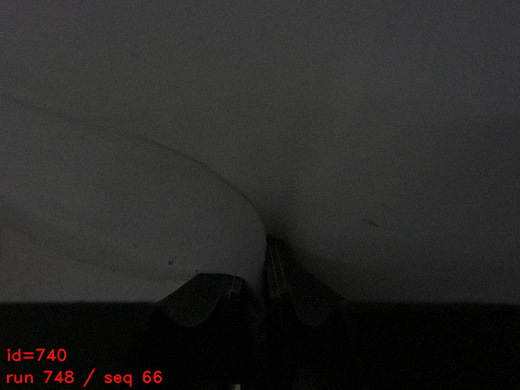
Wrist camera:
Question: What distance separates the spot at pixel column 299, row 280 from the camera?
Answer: 9.4 cm

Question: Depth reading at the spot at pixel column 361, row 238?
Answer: 12.7 cm

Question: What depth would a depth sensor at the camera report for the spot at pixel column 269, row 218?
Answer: 14.3 cm

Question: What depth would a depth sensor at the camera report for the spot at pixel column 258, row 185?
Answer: 14.2 cm

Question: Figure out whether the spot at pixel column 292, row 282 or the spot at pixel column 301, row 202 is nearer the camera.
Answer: the spot at pixel column 292, row 282

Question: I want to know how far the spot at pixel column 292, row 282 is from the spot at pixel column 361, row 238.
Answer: 4.6 cm

